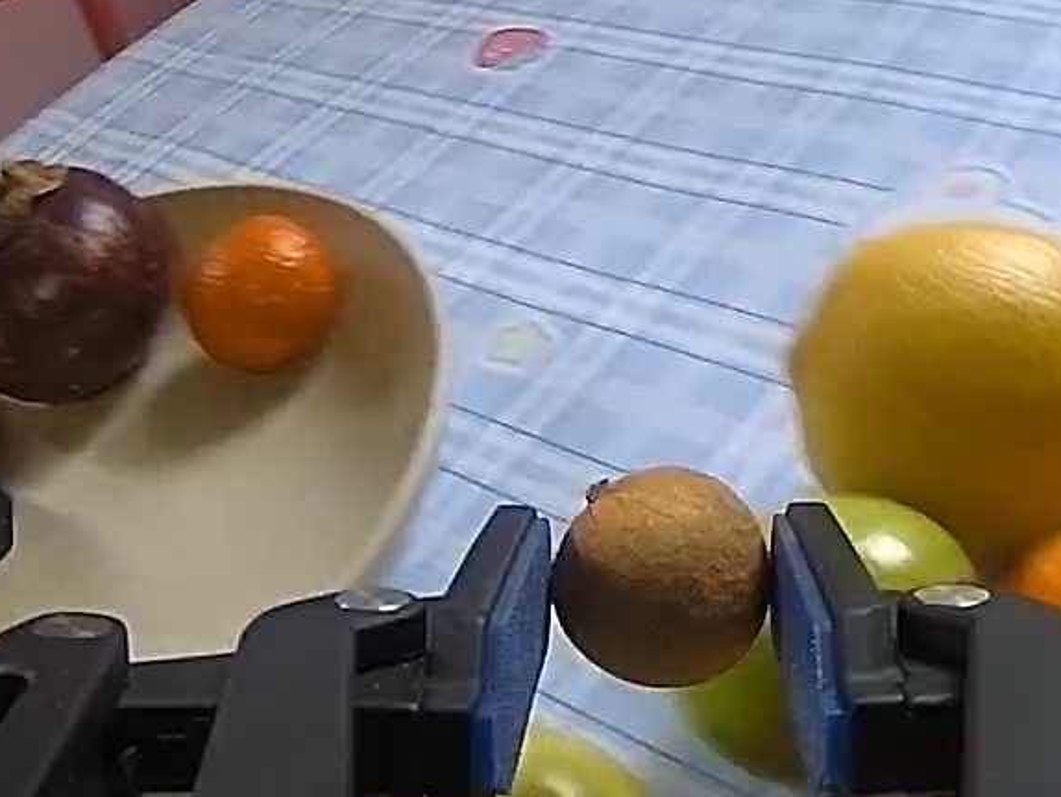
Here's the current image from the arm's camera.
Check this for me: is the small orange located at [265, 291] narrower than 83 millimeters? Answer: Yes.
Identify the direction, left or right, in which the small orange located at [265, 291] must move to be horizontally centred in the picture. Answer: Right.
Along the camera's axes, how far is it from the beige plate located at [193, 500] to the small orange located at [265, 291] in each of left/right, up/down and forward/back? I need it in mm. Answer: Right 14 millimeters, up 46 millimeters, forward 16 millimeters.
